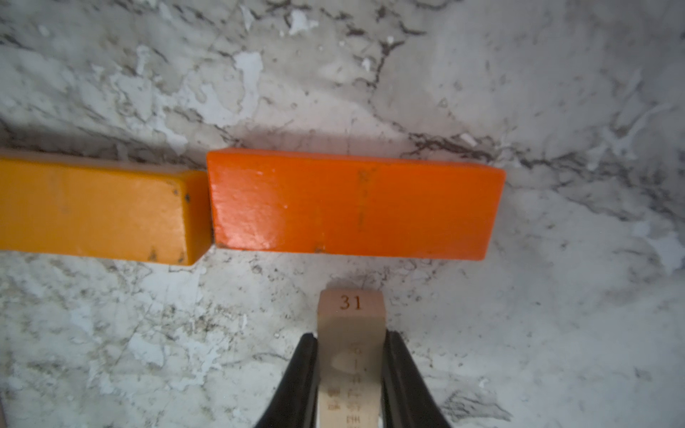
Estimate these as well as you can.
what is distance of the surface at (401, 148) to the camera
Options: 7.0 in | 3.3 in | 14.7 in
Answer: 3.3 in
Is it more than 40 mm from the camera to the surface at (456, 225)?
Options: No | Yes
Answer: Yes
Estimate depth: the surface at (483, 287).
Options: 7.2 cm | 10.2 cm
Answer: 10.2 cm
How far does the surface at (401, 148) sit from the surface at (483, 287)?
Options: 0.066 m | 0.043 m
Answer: 0.066 m
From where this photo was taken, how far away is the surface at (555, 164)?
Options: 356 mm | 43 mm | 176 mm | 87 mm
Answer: 87 mm
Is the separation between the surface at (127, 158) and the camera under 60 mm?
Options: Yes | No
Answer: No
